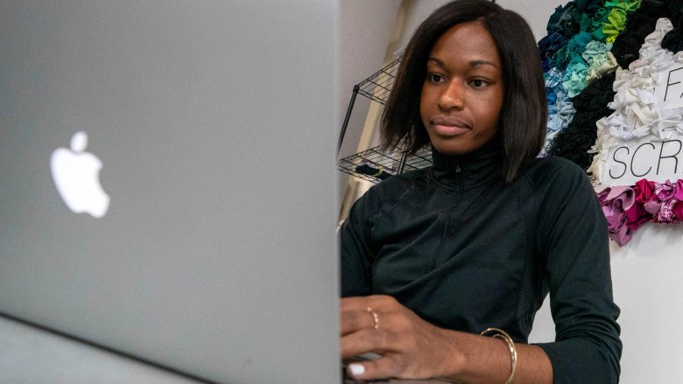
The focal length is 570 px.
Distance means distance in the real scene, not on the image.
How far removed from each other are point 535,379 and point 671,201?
837mm

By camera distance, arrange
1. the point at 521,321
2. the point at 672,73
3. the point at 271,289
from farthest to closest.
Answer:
the point at 672,73, the point at 521,321, the point at 271,289

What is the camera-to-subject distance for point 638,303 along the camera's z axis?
4.32 ft

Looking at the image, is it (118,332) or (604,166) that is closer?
(118,332)

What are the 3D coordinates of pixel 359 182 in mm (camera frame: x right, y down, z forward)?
(74, -40, 2371)

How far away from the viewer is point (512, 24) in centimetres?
90

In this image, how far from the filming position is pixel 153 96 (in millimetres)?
343

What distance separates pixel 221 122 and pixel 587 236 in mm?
575

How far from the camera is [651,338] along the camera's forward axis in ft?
4.15

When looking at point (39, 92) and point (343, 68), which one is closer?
point (39, 92)

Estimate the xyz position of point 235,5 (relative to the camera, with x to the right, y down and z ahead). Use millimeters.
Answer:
(-60, -106, 325)

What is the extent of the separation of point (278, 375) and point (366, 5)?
7.50ft

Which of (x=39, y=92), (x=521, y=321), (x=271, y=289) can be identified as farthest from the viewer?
(x=521, y=321)

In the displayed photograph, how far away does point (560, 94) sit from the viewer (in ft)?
5.56

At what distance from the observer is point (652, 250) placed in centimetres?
132

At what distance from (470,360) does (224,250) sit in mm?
291

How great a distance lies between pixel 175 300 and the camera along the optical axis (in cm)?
35

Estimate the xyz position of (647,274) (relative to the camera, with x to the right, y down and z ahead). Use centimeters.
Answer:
(71, 19, 132)

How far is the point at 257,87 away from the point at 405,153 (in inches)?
32.6

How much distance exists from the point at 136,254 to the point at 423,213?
62 centimetres

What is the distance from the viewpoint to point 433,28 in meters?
0.94

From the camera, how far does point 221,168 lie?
325mm

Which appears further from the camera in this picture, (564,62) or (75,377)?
(564,62)
